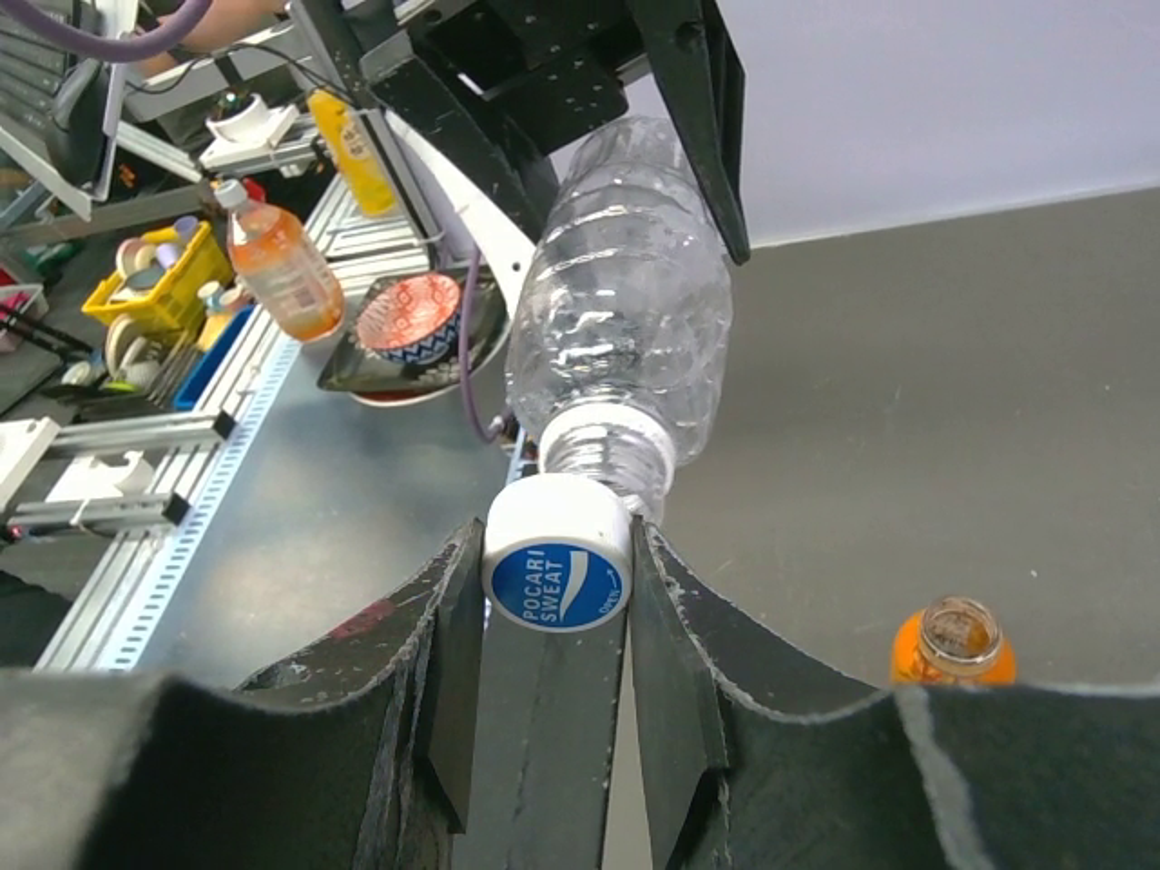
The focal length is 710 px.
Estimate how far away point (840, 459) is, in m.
0.59
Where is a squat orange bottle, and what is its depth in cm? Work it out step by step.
Location: (952, 642)
Edges: (896, 639), (1007, 641)
Apparent size = sqrt((1007 - 896)**2 + (641 - 639)**2) = 111 px
Actual size ~ 5.8 cm
Depth = focal length * actual size / apparent size = 710 * 5.8 / 111 = 37.1 cm
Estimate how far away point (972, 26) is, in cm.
65.2
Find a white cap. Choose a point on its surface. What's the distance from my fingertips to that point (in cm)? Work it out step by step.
Where the fingertips would meet: at (562, 537), depth ~ 14.9 cm
White cap: at (557, 539), depth ~ 12.7 cm
Ahead = object depth - fingertip depth = 12.7 - 14.9 = -2.2 cm
Right of the fingertips ~ 0.0 cm
Down from the fingertips ~ -0.3 cm
Straight-line distance = sqrt(ahead**2 + right**2 + down**2) = sqrt((-2.2)**2 + 0.0**2 + (-0.3)**2) = 2.2 cm
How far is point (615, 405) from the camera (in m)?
0.16
